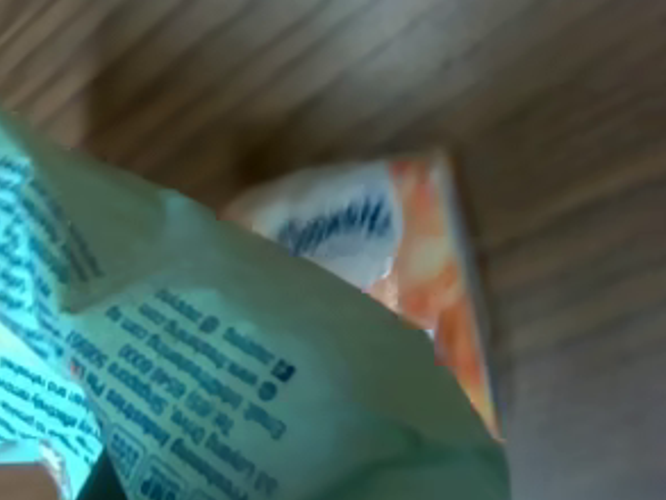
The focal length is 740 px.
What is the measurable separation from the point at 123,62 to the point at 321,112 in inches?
2.12

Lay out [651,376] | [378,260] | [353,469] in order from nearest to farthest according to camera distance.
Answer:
1. [353,469]
2. [378,260]
3. [651,376]

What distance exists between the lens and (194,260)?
8.3cm

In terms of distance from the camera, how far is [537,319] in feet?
0.620

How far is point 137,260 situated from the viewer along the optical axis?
0.274 feet

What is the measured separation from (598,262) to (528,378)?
3.4cm

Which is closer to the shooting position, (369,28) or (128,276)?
(128,276)

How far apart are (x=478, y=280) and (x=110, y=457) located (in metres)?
0.127

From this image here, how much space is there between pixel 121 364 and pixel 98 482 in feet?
0.039

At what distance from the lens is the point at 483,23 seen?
0.555 feet

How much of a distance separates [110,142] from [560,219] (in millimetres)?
114

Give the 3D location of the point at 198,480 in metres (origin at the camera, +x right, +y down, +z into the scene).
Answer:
(-0.013, 0.022, 0.070)

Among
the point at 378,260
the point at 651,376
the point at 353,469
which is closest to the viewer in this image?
the point at 353,469

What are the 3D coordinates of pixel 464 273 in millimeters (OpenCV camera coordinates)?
(29, 5, 177)

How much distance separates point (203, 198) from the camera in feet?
0.633

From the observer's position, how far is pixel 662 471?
0.642 feet

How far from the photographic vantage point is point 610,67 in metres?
0.168

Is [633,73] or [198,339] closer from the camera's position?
[198,339]

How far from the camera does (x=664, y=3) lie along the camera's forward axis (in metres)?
0.162

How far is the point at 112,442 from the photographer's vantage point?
0.241ft

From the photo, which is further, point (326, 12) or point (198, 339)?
point (326, 12)

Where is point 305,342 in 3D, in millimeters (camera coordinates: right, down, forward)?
(-3, 9, 76)
